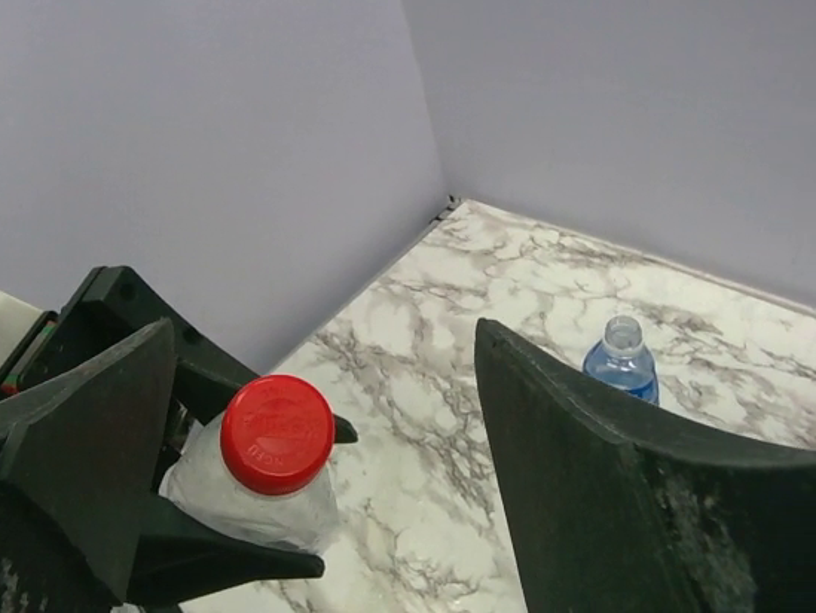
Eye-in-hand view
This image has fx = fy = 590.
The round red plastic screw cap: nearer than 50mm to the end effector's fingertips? yes
